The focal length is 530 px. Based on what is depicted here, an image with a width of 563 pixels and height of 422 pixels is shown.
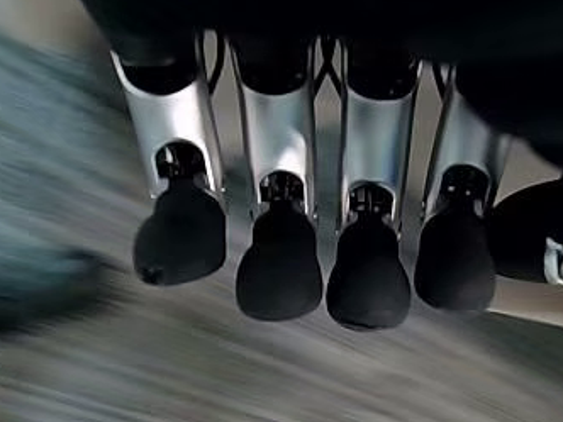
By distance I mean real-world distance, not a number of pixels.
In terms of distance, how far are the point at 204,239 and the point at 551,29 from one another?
78mm

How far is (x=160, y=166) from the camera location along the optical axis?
0.395 ft

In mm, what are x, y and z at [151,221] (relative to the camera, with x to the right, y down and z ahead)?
(-27, 3, 117)

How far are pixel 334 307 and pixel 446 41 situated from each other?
71 mm

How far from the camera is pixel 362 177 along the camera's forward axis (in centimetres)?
12.1

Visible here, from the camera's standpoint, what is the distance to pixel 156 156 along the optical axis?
0.395 feet

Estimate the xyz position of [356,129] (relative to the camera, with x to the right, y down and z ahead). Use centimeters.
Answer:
(1.6, -1.7, 11.6)

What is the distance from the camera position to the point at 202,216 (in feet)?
0.380

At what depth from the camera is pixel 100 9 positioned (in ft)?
0.290

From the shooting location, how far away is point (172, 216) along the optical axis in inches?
4.53

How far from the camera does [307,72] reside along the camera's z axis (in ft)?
0.391

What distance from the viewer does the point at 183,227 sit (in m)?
0.114

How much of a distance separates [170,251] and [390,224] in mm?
48

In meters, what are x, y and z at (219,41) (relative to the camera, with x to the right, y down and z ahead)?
(-0.012, -0.033, 0.120)

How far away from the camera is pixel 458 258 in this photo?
0.104m
